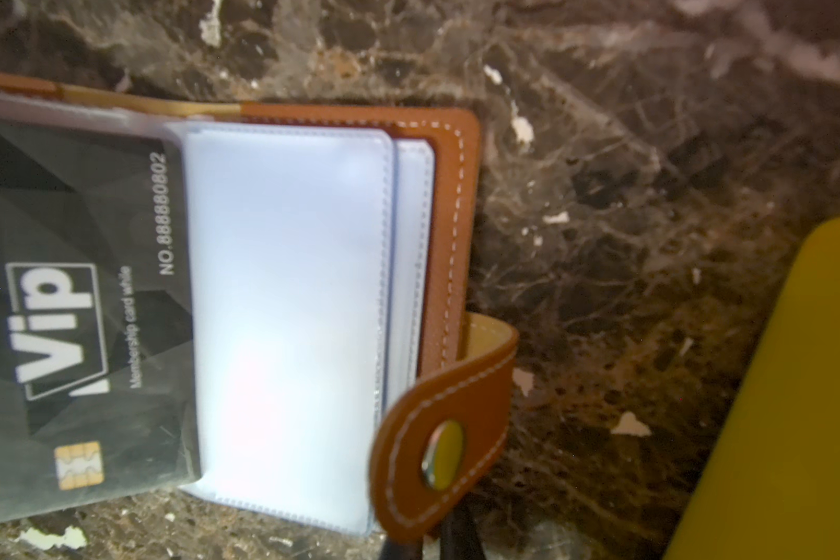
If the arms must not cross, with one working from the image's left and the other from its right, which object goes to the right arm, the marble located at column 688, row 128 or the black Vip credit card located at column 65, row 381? the marble
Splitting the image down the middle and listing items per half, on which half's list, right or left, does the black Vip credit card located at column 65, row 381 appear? left
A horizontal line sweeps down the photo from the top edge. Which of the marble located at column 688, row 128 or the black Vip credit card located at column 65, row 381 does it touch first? the marble
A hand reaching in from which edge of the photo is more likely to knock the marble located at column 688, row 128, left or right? right
